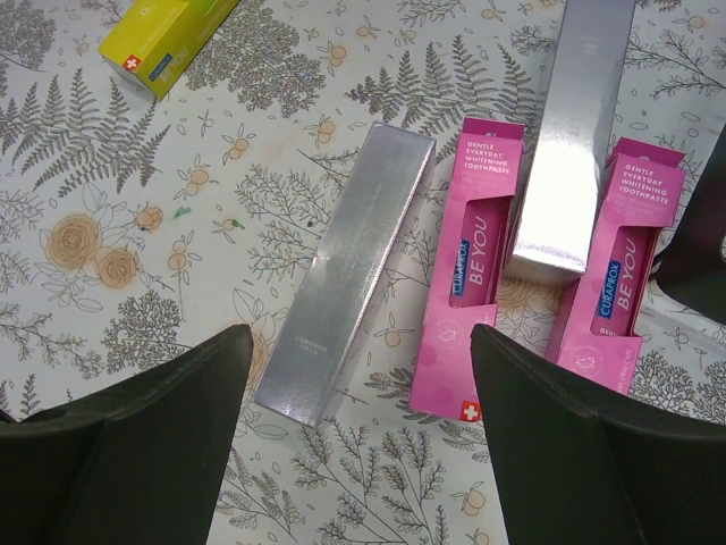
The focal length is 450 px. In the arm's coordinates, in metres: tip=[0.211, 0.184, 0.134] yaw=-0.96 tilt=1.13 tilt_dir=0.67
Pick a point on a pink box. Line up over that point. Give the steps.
Pink box: at (472, 241)
Spot straight below the gripper: (386, 360)
Gap right in the image ≈ 0.051 m
Gap up in the image ≈ 0.063 m
Image right, in the arm's axes = (cos(yaw), sin(yaw)) = (cos(-0.96), sin(-0.96)) = (0.574, -0.819)
Image up, in the arm's axes = (-sin(yaw), cos(yaw)) = (0.819, 0.574)
Move = gap right * image right + gap up * image up = 0.051 * (0.574, -0.819) + 0.063 * (0.819, 0.574) = (0.081, -0.006) m
New position = tip + move = (0.211, 0.184) + (0.081, -0.006) = (0.292, 0.178) m
Length of the move = sqrt(0.081^2 + (-0.006)^2) = 0.081 m
Lined up before the move (within 0.02 m)? 0.081 >= 0.02, so no
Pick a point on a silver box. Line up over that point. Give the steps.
Silver box: at (560, 203)
Spot straight below the gripper: (386, 360)
Gap right in the image ≈ 0.096 m
Gap up in the image ≈ 0.077 m
Image right, in the arm's axes = (cos(yaw), sin(yaw)) = (cos(-0.96), sin(-0.96)) = (0.574, -0.819)
Image up, in the arm's axes = (-sin(yaw), cos(yaw)) = (0.819, 0.574)
Move = gap right * image right + gap up * image up = 0.096 * (0.574, -0.819) + 0.077 * (0.819, 0.574) = (0.118, -0.034) m
New position = tip + move = (0.211, 0.184) + (0.118, -0.034) = (0.329, 0.150) m
Length of the move = sqrt(0.118^2 + (-0.034)^2) = 0.123 m
Lined up before the move (within 0.02 m)? 0.123 >= 0.02, so no
